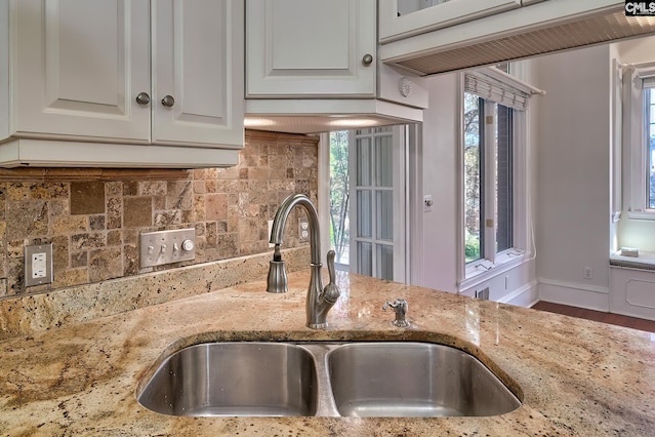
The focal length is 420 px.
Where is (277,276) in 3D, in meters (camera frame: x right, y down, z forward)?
(-0.15, 0.17, 1.23)

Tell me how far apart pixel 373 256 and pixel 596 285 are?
259 centimetres

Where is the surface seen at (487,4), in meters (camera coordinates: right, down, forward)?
(0.39, -0.53, 1.04)

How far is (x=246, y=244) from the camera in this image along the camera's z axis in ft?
5.50

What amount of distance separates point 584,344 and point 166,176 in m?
1.32

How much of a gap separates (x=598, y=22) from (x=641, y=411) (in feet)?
2.72

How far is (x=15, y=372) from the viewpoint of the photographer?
903 mm

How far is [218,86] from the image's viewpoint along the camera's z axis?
1180 millimetres

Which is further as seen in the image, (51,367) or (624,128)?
(624,128)

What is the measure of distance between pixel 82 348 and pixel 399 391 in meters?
0.83

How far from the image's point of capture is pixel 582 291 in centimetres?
418

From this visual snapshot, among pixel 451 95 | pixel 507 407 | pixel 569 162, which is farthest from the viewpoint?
pixel 569 162

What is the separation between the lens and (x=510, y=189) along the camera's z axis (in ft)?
13.7

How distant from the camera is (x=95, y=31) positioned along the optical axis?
3.07 ft

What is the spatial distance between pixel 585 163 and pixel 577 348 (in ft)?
12.2

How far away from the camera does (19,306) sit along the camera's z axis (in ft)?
3.63

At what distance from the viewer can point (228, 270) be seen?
1.60 m

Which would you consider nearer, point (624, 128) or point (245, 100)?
point (245, 100)

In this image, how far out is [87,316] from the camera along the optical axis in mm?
1229

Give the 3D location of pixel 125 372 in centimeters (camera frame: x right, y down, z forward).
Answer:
(-44, 33, 91)

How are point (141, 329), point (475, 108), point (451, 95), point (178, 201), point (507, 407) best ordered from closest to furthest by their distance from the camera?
point (507, 407), point (141, 329), point (178, 201), point (451, 95), point (475, 108)

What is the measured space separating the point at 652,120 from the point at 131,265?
4.78 m

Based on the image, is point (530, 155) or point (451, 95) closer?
point (451, 95)
